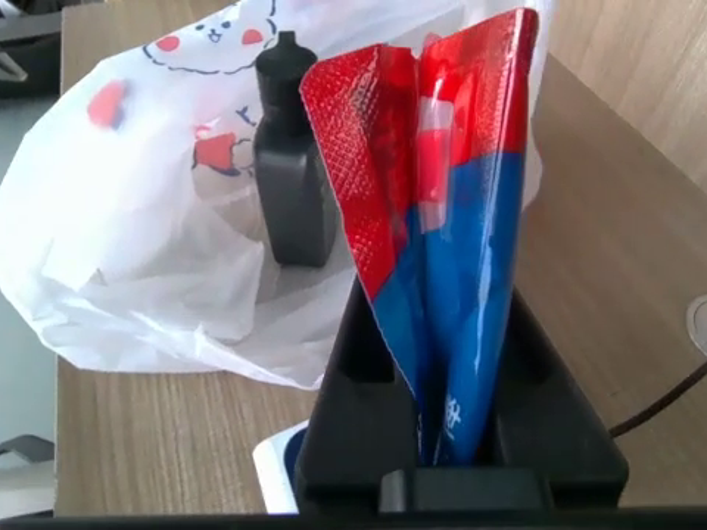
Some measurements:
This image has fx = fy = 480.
Prompt: Distance from camera to the bag near (118, 221) minus distance to the packet near (442, 251): what is it?
Response: 0.201 metres

Prompt: What's the depth to pixel (623, 411)?
Response: 0.252 metres

Prompt: I'd like the distance from the camera to pixel (360, 102).
Response: 0.076 metres

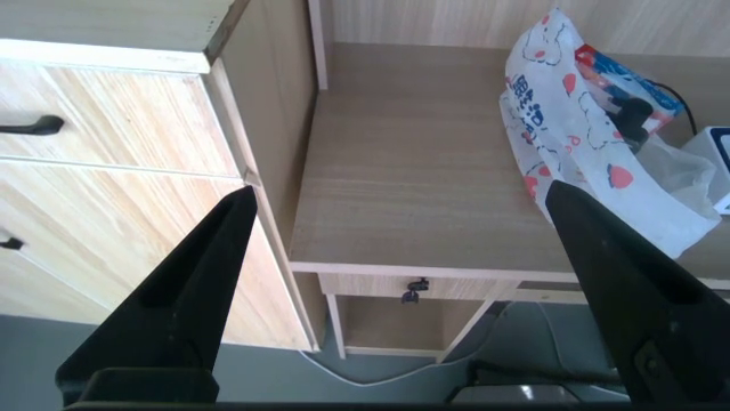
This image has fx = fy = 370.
Prompt: Distance from camera to pixel (456, 372) minus distance to the bag near (582, 126): what is it?
Response: 0.600 metres

Prompt: What's the depth to pixel (194, 156)?
Response: 0.376 metres

Prompt: I'd like the distance from the camera to pixel (532, 32).
Response: 0.537 metres

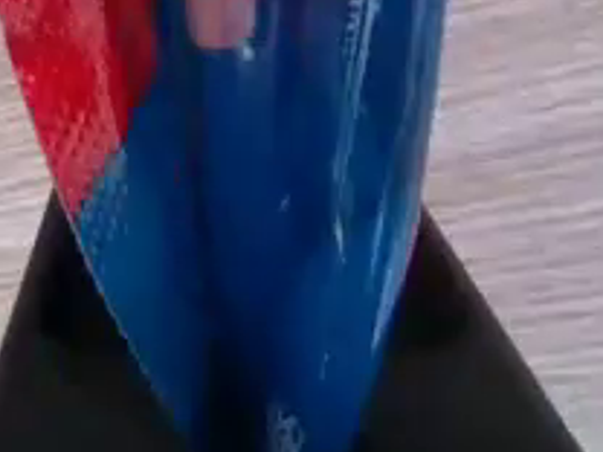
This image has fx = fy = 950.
Prompt: What's the depth to pixel (537, 99)?
Response: 0.208 metres

Prompt: I'd like the distance from the camera to pixel (534, 247).
Response: 0.224 metres

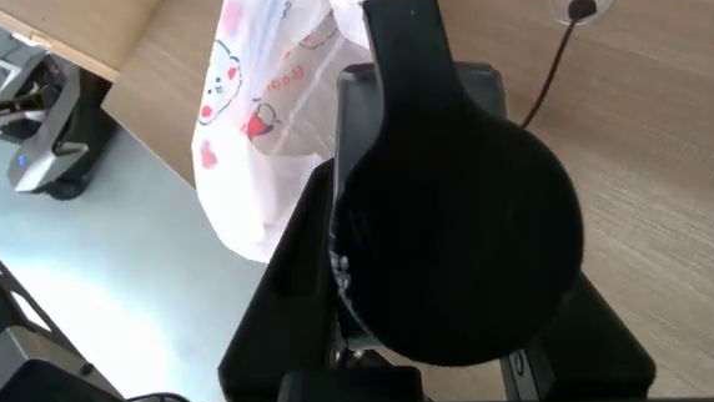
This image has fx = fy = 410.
Prompt: What's the depth to pixel (26, 93)?
Response: 1.615 metres

Prompt: I'd like the distance from the camera to pixel (283, 116).
Response: 0.495 metres

